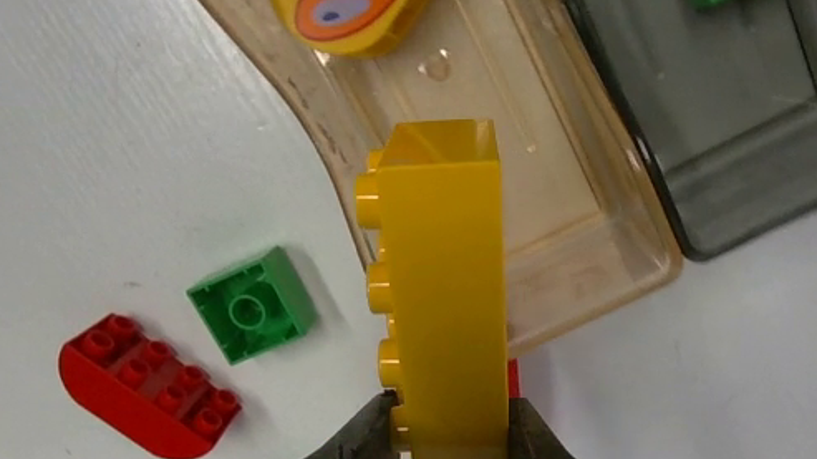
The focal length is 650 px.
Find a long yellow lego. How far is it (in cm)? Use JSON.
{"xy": [448, 300], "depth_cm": 11.3}
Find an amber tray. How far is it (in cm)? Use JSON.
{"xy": [579, 216], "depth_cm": 23.7}
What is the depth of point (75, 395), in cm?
23.5
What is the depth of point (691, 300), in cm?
25.0
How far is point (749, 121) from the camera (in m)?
0.223
